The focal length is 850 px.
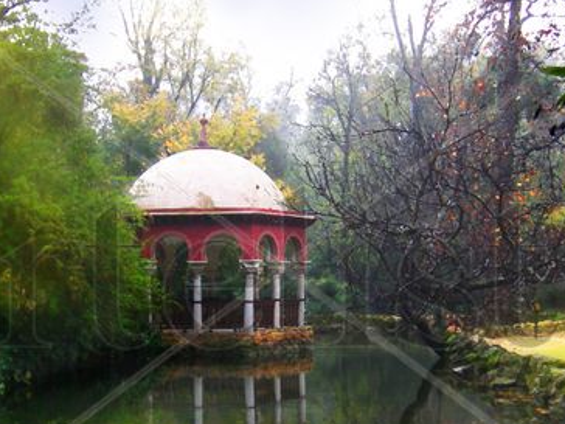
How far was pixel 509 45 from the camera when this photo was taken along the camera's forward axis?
1864 cm

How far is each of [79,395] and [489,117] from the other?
11806 mm

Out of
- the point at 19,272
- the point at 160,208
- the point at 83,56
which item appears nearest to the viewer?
the point at 19,272

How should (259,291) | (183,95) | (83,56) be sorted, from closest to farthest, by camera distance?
(83,56) < (259,291) < (183,95)

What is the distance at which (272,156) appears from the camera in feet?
109

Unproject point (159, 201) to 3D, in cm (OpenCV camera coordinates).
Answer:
(-283, -24, 1956)

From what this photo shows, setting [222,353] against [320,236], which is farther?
[320,236]

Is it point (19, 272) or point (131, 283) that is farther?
point (131, 283)

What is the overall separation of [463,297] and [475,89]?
4.66 metres

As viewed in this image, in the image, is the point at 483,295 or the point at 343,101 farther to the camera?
the point at 343,101

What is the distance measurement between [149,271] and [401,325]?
27.4ft

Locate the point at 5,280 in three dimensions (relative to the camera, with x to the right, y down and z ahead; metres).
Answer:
(-4.33, 1.07, 13.24)

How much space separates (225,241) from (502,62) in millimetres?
8772

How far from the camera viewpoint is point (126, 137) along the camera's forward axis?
28483 millimetres

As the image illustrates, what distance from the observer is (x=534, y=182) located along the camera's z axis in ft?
70.7

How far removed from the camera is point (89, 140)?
1605cm

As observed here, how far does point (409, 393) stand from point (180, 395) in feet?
11.1

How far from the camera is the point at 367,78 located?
110ft

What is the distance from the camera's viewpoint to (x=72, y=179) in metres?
15.2

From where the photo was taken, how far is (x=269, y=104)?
4874cm

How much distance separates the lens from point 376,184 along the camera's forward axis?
57.1ft

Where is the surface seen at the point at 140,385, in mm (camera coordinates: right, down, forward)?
(-2276, 2783, 13476)

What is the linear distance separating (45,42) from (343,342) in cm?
1012
